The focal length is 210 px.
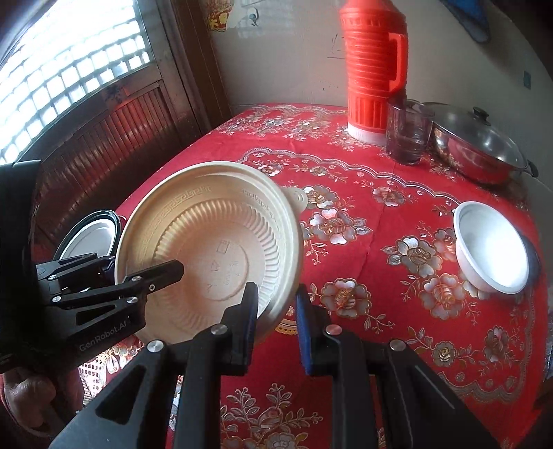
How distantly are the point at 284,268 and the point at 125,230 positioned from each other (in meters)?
0.132

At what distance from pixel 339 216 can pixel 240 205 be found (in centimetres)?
14.3

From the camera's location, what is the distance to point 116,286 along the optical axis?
0.104 metres

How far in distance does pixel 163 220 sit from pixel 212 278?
68mm

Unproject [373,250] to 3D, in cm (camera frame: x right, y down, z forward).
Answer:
(11.3, 1.9, 22.3)

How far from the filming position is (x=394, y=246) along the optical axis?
0.720ft

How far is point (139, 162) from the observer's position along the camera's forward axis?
59.2 centimetres

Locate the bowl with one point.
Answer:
[491,249]

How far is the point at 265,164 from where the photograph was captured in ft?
1.220

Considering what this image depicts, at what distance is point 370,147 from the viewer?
0.358m

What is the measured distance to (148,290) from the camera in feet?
0.406

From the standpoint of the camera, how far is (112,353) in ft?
0.601

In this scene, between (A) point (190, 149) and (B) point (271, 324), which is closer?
(B) point (271, 324)

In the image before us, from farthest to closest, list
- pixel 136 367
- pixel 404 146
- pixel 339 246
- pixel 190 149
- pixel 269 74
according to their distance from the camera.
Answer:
pixel 269 74 > pixel 190 149 > pixel 404 146 > pixel 339 246 > pixel 136 367

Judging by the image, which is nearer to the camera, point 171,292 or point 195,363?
point 195,363

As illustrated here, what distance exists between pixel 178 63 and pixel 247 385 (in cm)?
89.3

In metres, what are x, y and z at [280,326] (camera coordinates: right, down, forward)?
(0.006, 0.089, 0.191)

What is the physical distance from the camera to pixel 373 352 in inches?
2.55
